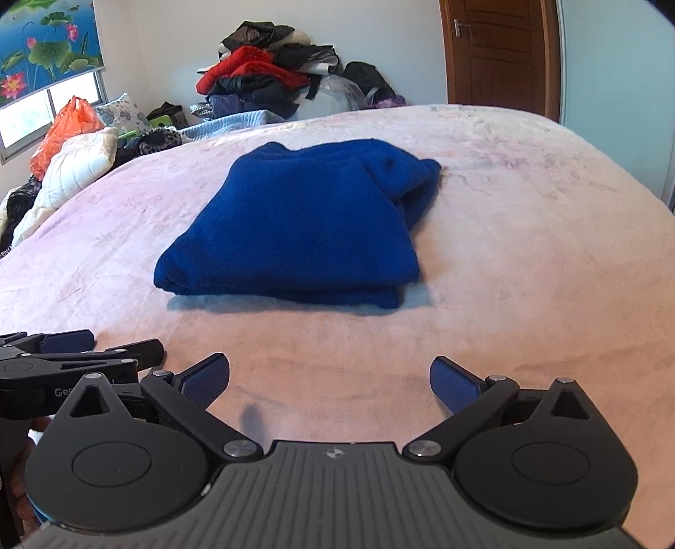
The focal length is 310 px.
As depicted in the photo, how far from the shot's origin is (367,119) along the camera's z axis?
23.94 inches

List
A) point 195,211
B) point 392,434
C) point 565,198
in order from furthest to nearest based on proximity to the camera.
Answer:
1. point 195,211
2. point 565,198
3. point 392,434

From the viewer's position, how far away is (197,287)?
0.224 meters

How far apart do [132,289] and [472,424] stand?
305mm

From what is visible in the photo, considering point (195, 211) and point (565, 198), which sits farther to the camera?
point (195, 211)

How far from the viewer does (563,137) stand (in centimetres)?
43.0

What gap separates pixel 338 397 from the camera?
0.510 feet

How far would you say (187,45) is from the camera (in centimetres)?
192.8

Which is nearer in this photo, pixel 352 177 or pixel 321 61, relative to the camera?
pixel 352 177

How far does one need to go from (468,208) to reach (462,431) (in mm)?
257

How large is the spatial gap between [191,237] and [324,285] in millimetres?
115

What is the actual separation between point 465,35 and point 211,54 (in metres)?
2.017

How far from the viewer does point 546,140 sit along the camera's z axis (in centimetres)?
41.6

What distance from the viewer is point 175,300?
238 millimetres

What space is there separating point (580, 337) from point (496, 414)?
0.134 metres

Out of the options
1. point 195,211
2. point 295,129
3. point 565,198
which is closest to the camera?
point 565,198

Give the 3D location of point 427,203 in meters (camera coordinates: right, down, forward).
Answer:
(0.087, -0.073, 0.279)

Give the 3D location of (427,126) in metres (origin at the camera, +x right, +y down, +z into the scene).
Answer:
(0.174, -0.290, 0.518)

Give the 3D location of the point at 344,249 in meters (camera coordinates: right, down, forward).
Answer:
(0.006, -0.021, 0.201)

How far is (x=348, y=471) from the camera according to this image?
0.165ft

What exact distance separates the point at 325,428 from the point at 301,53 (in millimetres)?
2123

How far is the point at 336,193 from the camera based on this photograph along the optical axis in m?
0.231

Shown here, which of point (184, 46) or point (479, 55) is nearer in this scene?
point (479, 55)
